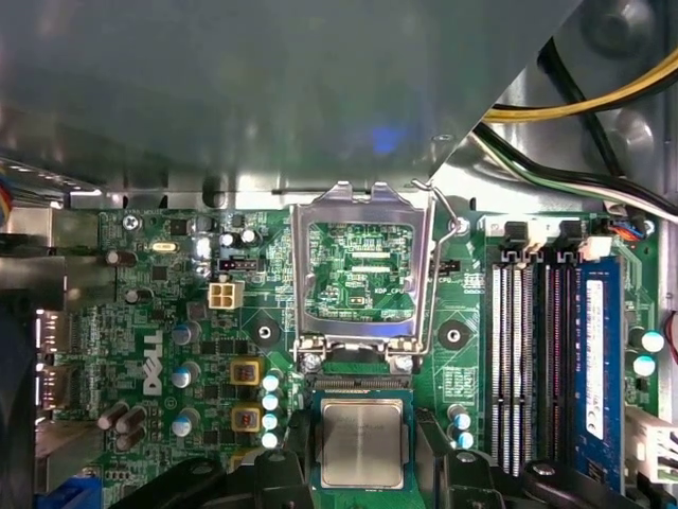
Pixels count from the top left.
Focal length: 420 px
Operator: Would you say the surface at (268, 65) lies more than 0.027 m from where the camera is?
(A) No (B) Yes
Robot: B
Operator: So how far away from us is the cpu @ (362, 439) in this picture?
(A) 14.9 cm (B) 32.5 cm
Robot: A
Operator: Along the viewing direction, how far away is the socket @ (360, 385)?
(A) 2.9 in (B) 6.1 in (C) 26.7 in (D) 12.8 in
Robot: B
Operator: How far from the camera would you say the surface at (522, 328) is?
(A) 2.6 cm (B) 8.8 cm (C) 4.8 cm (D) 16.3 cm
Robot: D
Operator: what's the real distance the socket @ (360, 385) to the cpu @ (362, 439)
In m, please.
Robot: 0.019 m
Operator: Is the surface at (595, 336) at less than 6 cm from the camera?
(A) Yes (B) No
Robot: B
